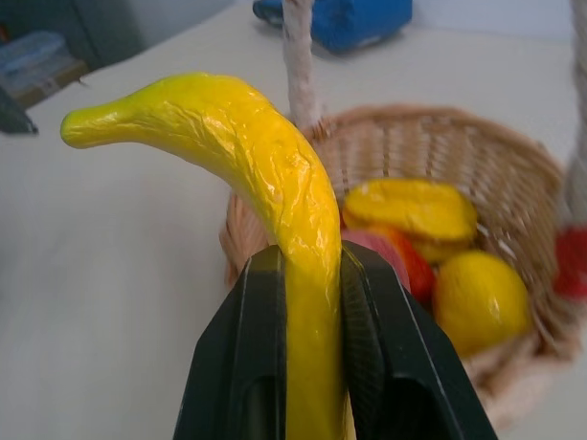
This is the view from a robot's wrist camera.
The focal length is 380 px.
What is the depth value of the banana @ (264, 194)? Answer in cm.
Approx. 9.5 cm.
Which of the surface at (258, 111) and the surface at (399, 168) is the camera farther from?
The surface at (399, 168).
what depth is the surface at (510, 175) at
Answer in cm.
Approx. 23.6 cm.
